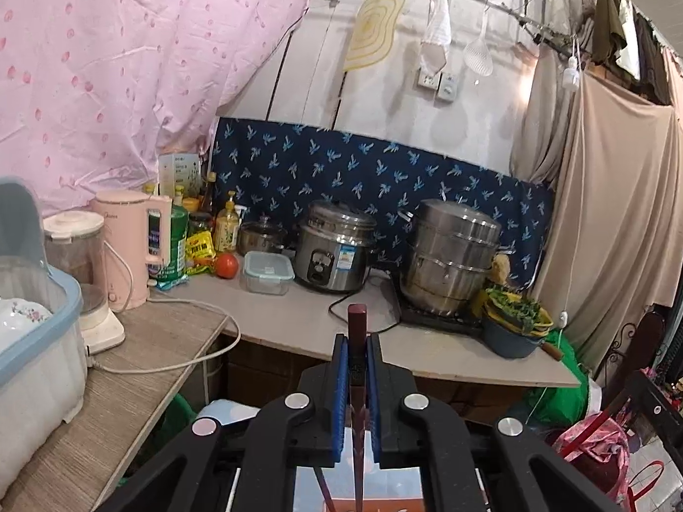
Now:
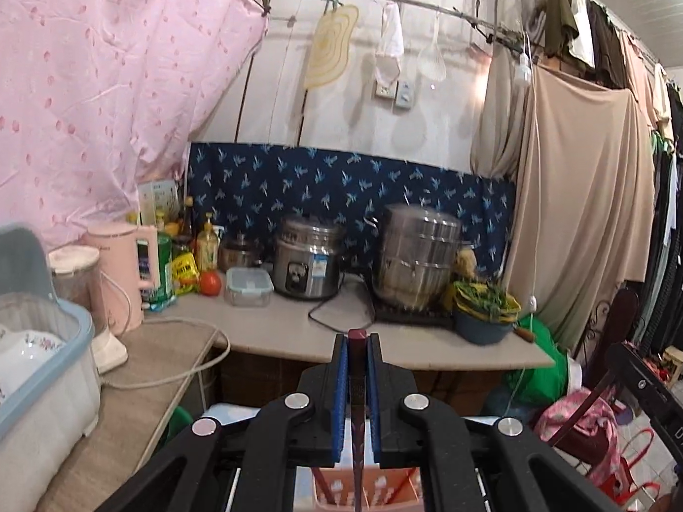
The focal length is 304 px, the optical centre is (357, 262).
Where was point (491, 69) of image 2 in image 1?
[536, 71]
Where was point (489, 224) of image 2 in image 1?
[526, 230]
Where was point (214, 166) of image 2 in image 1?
[242, 143]
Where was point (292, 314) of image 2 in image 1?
[312, 307]
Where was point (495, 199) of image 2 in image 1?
[533, 205]
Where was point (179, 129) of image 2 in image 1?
[207, 101]
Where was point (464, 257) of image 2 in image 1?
[499, 263]
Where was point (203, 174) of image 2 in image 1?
[229, 150]
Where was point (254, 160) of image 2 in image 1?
[284, 140]
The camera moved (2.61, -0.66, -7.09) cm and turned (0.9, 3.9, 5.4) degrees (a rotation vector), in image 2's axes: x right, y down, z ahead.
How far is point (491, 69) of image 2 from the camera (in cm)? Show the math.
In image 1: (536, 71)
Lens distortion: too large to triangulate
Depth ≈ 113.1 cm
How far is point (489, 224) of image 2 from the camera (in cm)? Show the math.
In image 1: (526, 230)
Lens distortion: too large to triangulate
Depth ≈ 121.8 cm
